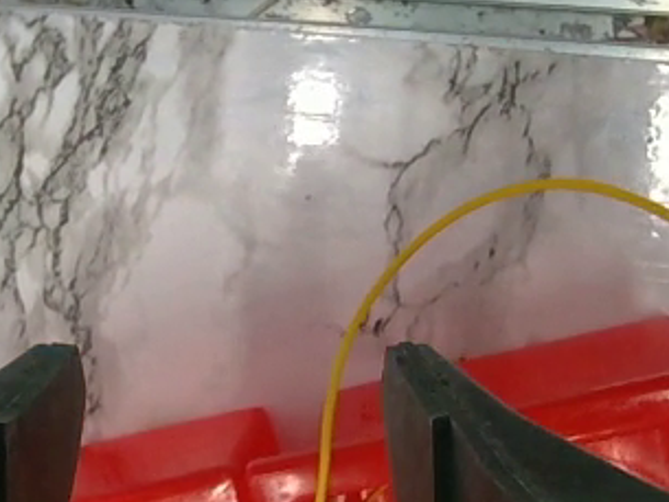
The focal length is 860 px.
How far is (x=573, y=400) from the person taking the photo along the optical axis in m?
0.178

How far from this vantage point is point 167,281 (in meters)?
0.262

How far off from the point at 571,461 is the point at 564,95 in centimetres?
16.8

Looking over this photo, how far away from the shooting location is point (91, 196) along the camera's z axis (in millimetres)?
261

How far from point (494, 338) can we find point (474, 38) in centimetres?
8.6

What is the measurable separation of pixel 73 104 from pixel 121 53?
0.022 metres

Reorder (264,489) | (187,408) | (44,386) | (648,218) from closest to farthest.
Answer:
1. (44,386)
2. (264,489)
3. (648,218)
4. (187,408)

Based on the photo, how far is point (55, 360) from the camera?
0.131 m

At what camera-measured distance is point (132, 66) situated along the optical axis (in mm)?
254

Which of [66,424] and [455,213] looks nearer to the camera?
[66,424]

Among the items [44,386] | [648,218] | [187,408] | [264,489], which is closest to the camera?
[44,386]

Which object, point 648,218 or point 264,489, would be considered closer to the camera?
point 264,489

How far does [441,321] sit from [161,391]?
0.294ft

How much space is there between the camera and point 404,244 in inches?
9.97

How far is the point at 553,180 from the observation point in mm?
245

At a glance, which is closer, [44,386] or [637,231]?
[44,386]

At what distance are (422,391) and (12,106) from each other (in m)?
0.188

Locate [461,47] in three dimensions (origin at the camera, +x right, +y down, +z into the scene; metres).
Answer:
(0.035, -0.057, 0.244)

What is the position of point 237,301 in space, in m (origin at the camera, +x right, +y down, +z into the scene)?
(-0.030, 0.015, 0.261)

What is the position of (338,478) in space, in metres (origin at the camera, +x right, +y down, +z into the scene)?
(0.001, 0.048, 0.180)

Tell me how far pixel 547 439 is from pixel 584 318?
0.158 meters

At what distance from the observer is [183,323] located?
0.263 m

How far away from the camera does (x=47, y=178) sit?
261 millimetres
